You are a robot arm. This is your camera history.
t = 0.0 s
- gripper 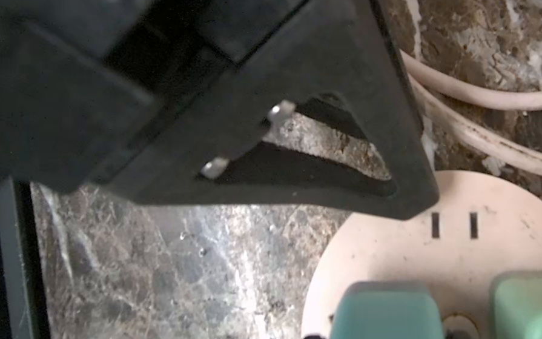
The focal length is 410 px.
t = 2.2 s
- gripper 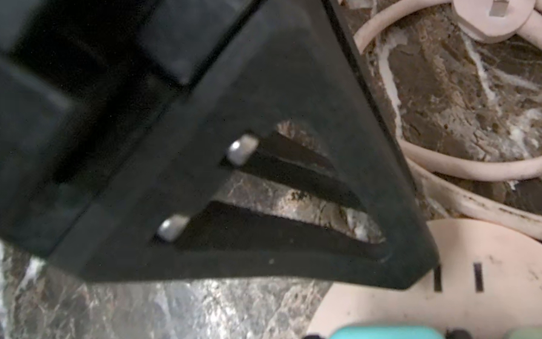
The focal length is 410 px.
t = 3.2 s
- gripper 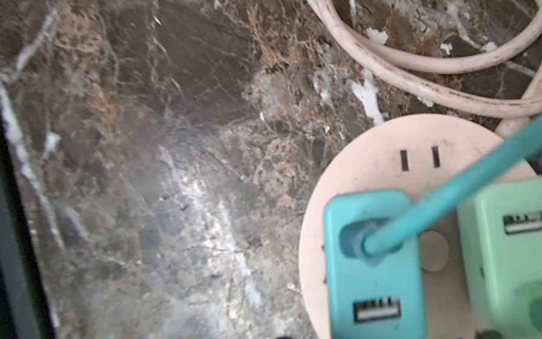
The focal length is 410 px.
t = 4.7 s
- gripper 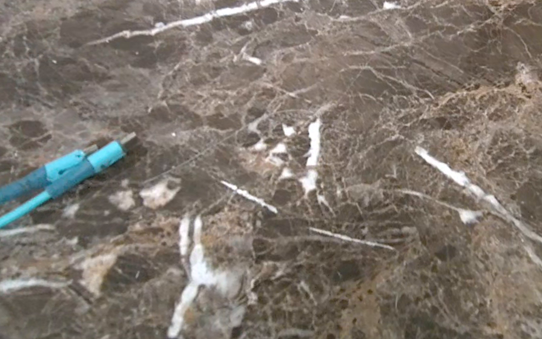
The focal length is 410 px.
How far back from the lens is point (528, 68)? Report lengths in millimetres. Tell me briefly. 216 mm, roughly.
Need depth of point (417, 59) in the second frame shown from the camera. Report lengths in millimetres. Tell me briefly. 175 mm from the camera.
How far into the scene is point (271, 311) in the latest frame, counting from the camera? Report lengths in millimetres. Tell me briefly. I'd say 180 mm.
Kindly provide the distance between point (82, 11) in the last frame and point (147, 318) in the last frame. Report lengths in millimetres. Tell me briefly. Straight line: 170 mm.
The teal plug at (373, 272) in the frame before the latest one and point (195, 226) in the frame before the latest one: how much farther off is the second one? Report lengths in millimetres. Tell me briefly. 101 mm, approximately.
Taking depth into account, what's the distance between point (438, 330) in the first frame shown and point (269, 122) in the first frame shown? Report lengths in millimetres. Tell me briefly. I get 55 mm.
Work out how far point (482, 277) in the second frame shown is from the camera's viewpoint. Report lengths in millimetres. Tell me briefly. Approximately 115 mm.
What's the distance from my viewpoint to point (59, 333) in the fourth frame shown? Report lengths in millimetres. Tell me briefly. Roughly 188 mm from the viewpoint.
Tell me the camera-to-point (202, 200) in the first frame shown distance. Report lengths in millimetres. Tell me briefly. I'd estimate 103 mm.
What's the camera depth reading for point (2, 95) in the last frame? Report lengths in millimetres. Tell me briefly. About 242 mm.
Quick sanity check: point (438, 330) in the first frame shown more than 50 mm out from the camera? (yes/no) yes
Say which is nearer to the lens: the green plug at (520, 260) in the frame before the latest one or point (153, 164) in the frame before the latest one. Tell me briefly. The green plug at (520, 260) in the frame before the latest one is closest.
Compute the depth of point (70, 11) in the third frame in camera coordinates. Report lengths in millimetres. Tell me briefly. Looks like 238 mm.
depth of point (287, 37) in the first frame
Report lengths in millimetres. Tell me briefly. It's roughly 64 mm from the lens.
